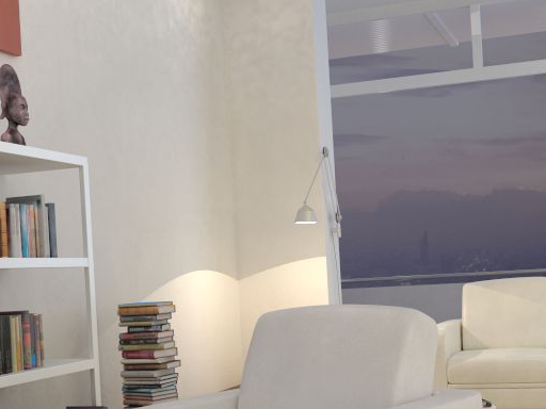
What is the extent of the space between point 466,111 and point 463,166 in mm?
874

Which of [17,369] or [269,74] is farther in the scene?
[269,74]

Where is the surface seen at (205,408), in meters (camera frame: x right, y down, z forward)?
(-0.22, 0.65, 2.98)

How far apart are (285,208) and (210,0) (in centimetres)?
162

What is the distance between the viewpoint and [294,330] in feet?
9.89

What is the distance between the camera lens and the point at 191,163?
6.55m

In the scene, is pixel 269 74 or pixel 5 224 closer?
pixel 5 224

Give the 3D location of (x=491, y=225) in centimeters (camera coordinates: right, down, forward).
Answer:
(343, 33, 1480)

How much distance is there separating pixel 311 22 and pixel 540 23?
4.08 metres

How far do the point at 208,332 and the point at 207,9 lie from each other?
2.37m

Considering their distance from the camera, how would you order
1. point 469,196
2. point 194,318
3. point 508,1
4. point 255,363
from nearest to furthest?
point 255,363 → point 194,318 → point 508,1 → point 469,196

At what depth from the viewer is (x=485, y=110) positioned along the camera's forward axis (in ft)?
49.0

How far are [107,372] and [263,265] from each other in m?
2.06

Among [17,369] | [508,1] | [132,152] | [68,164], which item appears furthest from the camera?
[508,1]

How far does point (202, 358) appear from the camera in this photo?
21.2ft

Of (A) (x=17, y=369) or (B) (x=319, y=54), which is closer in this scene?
(A) (x=17, y=369)

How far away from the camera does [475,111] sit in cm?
1488

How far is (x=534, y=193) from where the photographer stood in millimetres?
15120

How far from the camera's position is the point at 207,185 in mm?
6776

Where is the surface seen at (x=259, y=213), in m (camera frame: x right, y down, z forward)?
(-0.10, 0.07, 7.12)

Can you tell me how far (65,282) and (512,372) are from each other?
2.81 metres

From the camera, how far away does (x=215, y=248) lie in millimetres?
6824

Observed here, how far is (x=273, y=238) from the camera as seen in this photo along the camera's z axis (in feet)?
23.2
